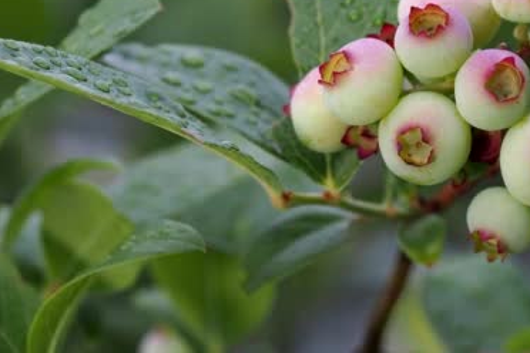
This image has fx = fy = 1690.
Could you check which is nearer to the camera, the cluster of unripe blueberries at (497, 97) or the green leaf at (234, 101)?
the cluster of unripe blueberries
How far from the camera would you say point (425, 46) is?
around 18.2 centimeters
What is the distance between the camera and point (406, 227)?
around 21.6 centimeters
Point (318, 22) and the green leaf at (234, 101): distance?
around 1.5 centimeters
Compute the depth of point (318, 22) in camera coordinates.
around 21.3 centimeters
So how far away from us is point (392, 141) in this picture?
around 18.5 centimeters
